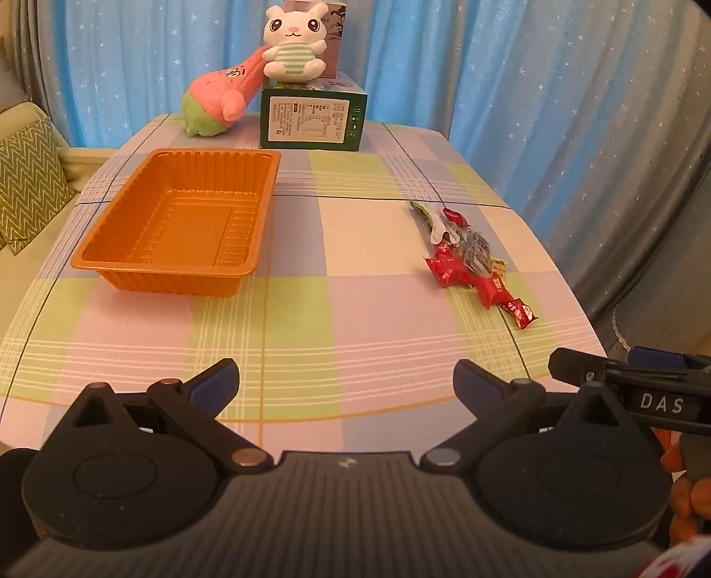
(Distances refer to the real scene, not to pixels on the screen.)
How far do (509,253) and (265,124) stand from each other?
0.50 metres

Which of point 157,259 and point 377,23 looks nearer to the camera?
point 157,259

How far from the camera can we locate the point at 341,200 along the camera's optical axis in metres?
0.52

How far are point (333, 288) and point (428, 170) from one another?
402 mm

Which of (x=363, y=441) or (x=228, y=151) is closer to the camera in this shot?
(x=363, y=441)

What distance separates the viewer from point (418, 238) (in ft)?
1.59

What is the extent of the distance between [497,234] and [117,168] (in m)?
0.72

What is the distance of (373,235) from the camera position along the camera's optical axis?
1.547 feet

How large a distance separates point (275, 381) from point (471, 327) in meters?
0.23

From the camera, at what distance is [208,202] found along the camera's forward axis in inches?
18.44

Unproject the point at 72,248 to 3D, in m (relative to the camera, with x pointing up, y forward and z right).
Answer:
(0.047, 0.358, -0.398)

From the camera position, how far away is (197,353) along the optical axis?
0.30 metres

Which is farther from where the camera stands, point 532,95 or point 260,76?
point 532,95

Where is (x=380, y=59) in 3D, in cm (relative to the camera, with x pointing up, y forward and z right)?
(63.3, 79.5, 9.5)

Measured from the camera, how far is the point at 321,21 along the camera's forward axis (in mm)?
548

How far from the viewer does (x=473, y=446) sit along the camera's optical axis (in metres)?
0.06

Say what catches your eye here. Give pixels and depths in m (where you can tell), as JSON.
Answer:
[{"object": "pink-green plush", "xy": [220, 100], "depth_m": 0.570}, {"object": "zigzag cushion", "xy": [29, 182]}, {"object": "empty orange plastic tray", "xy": [133, 265], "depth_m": 0.279}, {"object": "white rabbit plush", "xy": [293, 45], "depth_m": 0.511}, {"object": "dark green box", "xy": [313, 118], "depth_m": 0.593}]

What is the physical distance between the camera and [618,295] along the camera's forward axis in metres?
1.10
